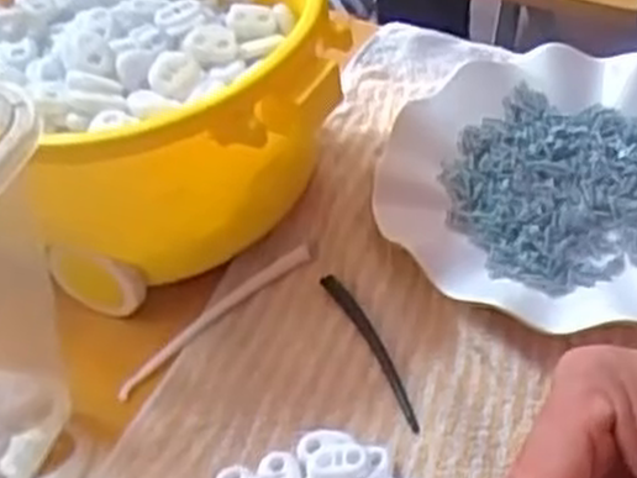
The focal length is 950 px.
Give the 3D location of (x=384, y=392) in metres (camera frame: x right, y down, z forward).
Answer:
(0.028, 0.061, 0.394)

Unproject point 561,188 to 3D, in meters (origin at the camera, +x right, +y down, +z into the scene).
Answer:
(0.115, -0.024, 0.444)

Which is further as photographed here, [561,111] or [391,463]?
[561,111]

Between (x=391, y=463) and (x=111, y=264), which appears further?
(x=111, y=264)

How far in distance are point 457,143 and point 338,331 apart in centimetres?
11.7

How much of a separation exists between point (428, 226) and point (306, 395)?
0.092 m

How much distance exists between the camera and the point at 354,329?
1.360ft

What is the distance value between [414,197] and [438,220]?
1.6 cm

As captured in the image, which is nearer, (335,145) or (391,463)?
(391,463)

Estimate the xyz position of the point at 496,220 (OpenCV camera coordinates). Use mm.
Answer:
(82, -8, 435)

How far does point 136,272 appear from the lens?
0.420m

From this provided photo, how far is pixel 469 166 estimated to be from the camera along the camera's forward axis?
46.3 cm

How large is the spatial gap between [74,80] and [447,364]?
197 millimetres

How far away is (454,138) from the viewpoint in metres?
0.474

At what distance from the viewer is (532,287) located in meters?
0.404

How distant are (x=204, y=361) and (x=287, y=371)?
0.033 meters

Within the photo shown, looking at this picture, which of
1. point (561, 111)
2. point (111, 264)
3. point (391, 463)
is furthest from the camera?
point (561, 111)

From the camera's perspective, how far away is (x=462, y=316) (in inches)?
15.90

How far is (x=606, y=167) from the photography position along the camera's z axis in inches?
17.75

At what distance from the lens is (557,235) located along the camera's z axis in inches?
16.76

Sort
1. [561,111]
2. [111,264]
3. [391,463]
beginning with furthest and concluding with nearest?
1. [561,111]
2. [111,264]
3. [391,463]

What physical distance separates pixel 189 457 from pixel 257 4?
0.208 meters

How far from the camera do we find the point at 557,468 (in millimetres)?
276
